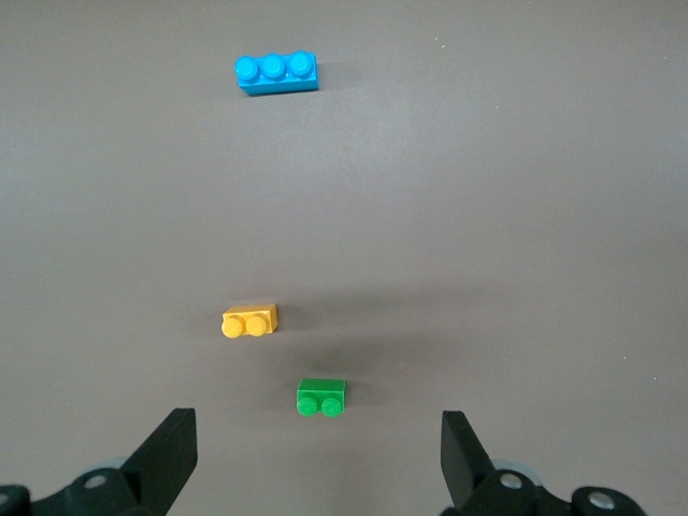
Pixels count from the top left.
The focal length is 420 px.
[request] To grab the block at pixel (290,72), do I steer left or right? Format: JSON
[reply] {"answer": "left"}
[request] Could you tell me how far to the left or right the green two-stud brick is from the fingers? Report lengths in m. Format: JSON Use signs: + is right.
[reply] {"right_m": -0.025}
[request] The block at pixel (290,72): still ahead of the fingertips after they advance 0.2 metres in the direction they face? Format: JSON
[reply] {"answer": true}
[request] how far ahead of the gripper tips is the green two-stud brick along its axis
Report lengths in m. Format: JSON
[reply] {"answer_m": 0.373}
